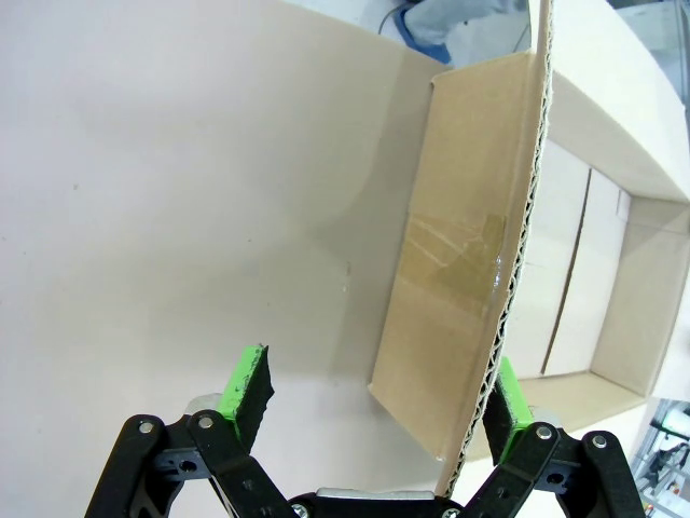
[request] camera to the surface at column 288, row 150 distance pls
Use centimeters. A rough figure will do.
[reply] Around 25 centimeters
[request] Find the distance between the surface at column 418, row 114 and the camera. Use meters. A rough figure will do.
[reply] Around 0.28 meters
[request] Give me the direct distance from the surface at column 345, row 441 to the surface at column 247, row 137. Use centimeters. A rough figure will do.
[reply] Around 24 centimeters
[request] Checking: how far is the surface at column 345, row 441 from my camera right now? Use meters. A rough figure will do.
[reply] Around 0.30 meters
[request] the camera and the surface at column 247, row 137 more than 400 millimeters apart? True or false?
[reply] False
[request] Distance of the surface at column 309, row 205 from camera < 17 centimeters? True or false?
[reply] False
